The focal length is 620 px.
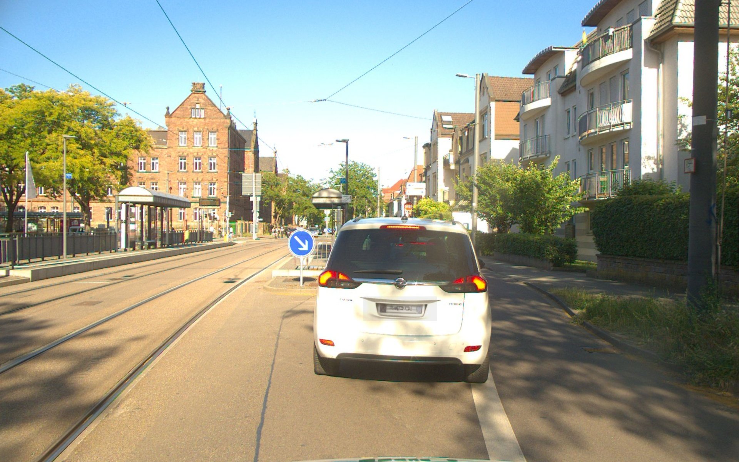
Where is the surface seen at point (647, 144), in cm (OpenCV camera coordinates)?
(1094, -314, 2496)

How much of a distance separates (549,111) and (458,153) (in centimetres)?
2836

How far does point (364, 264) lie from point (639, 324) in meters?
5.36

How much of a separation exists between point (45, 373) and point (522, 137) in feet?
122

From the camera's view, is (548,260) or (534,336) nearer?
(534,336)

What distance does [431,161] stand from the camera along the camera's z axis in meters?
71.3

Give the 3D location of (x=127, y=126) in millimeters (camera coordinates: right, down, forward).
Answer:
(-22447, -8646, 56227)

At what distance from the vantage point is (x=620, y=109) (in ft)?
86.1

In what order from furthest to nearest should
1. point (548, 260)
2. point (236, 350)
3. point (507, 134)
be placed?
1. point (507, 134)
2. point (548, 260)
3. point (236, 350)

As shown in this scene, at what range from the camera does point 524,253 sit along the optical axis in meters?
26.6

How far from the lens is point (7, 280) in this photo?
1637 cm

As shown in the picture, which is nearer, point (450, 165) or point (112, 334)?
point (112, 334)

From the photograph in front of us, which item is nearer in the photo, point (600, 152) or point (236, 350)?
point (236, 350)

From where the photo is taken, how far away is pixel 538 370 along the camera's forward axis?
23.2 feet

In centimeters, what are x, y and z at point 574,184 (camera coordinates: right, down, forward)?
(888, -180, 2767)

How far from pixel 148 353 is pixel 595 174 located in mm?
25760

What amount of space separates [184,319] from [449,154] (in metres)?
55.2

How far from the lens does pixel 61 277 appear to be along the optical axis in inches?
746

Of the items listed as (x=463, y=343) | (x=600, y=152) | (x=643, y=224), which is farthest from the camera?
(x=600, y=152)

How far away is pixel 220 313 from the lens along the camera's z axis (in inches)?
437

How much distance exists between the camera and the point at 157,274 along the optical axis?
67.5 feet

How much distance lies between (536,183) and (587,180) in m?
2.41

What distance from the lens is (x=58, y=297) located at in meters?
13.9
